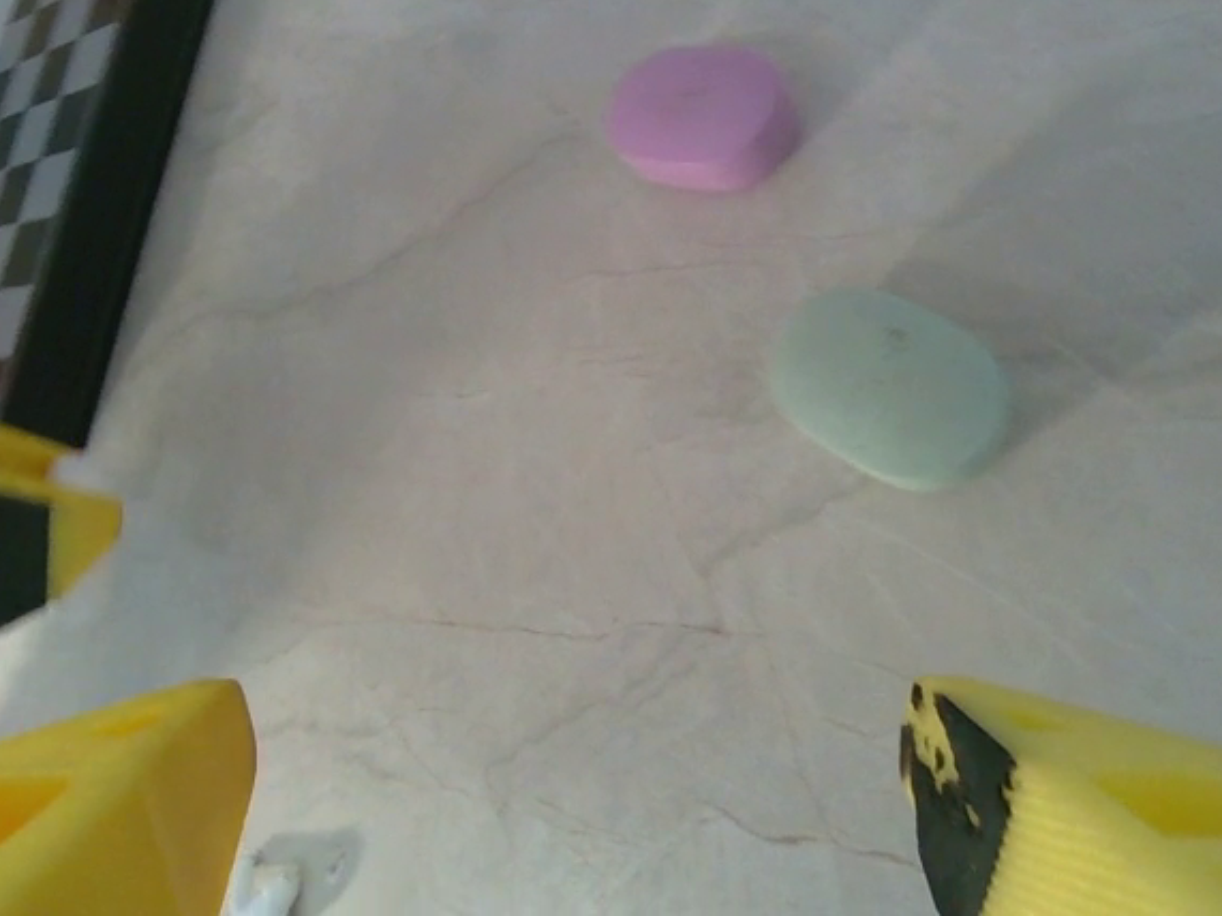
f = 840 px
(1) Would you say the pink case near <698, 114> is narrower than 30mm? (yes/no)
Solution: No.
(2) Direction check: does moving the pink case near <698, 114> to the mint case near <891, 388> mean going left or right in the image?
Solution: Right.
(3) To drag the pink case near <698, 114> across to the mint case near <891, 388>, does it go up or down in the image?
Solution: Down.
(4) Is the mint case near <891, 388> too big across to fit between gripper fingers set to 30mm? (yes/no)
Solution: Yes.
